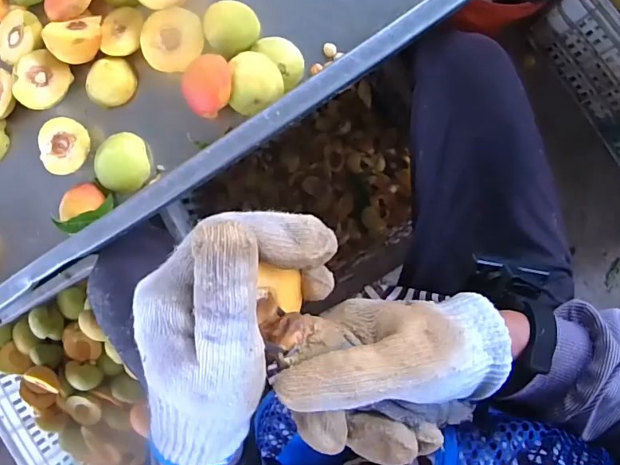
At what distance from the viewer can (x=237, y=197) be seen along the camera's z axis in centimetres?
74.0

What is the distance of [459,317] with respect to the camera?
0.793 feet

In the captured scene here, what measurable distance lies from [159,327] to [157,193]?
0.24m

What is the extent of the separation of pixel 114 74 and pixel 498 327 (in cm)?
40.7

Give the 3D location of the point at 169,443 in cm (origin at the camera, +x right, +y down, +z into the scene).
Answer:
(-6.2, 10.5, 21.7)

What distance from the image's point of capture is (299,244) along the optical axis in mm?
210

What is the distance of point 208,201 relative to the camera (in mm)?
726

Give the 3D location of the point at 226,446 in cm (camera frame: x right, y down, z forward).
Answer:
(-3.5, 10.6, 22.2)

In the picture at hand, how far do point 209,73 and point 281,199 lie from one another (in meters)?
0.36

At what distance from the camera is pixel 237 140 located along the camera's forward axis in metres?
0.41

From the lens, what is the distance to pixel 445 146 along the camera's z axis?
40.7 centimetres

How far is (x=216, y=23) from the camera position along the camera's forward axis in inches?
16.07

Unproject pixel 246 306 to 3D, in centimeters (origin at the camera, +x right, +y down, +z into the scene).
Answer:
(-2.4, 2.9, 19.0)

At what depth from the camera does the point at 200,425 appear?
207mm

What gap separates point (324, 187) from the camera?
746 mm
